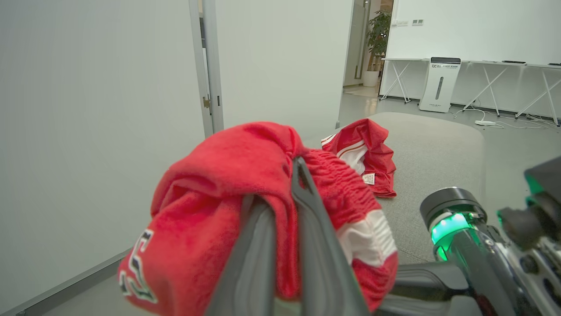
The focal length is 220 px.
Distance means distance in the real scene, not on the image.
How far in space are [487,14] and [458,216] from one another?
12.714ft

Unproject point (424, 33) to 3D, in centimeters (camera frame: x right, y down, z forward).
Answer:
(208.9, -172.7, 305.8)

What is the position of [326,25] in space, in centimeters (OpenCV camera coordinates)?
(23.7, -65.1, 109.5)

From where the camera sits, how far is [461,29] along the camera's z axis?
2.764 meters

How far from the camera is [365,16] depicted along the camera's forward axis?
13.663 feet

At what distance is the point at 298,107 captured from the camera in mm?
1103

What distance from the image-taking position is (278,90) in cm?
96.0

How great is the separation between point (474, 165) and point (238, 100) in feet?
2.553

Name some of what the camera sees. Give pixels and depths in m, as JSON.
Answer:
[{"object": "seat", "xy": [438, 149], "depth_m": 0.665}, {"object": "garment", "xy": [368, 149], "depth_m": 0.460}]

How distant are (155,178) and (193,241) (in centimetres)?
67.4

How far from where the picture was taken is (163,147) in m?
0.649

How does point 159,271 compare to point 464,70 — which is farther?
point 464,70

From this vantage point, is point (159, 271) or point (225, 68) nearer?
point (159, 271)

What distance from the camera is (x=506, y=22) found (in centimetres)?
244.7

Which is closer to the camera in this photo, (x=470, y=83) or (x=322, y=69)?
(x=322, y=69)

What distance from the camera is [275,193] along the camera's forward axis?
3.00 inches

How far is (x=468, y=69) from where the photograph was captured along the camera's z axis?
2.948 m

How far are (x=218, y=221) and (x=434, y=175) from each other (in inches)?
23.46
